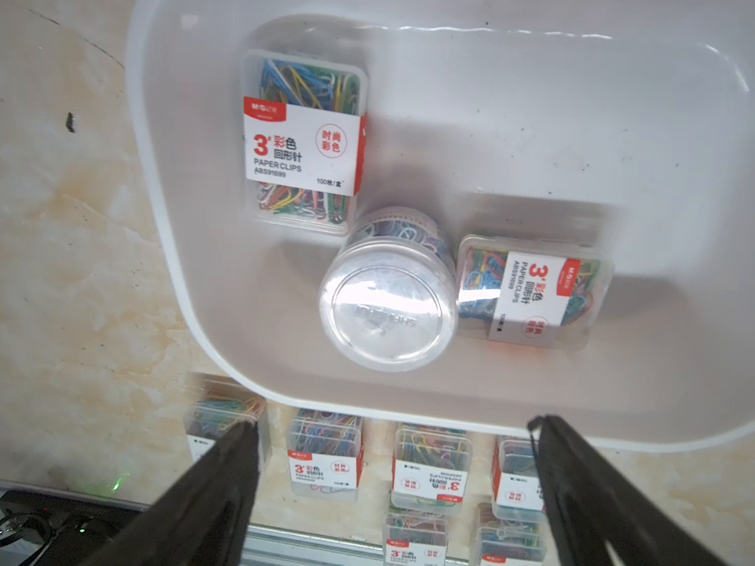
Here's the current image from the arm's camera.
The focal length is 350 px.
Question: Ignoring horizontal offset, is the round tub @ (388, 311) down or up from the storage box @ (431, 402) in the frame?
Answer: Up

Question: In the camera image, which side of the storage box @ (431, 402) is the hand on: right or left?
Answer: Left

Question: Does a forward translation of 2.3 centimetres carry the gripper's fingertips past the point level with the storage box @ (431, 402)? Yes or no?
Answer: No

